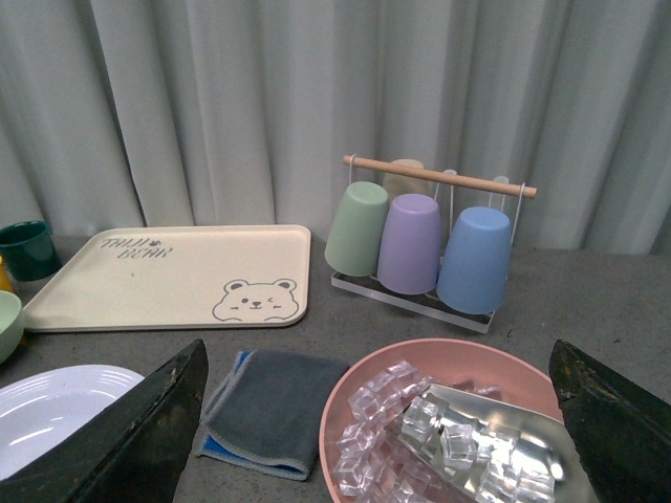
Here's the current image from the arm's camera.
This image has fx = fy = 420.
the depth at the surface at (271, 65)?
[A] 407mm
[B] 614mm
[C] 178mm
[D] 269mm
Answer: B
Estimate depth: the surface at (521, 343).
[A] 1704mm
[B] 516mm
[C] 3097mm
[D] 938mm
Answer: B
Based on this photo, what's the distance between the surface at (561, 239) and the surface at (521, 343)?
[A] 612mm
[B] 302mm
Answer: B
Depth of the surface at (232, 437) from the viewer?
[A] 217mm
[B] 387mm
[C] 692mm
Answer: B
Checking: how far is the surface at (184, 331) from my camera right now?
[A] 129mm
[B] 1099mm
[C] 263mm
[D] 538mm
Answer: D
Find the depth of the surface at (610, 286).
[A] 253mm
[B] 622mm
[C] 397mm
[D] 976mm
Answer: B
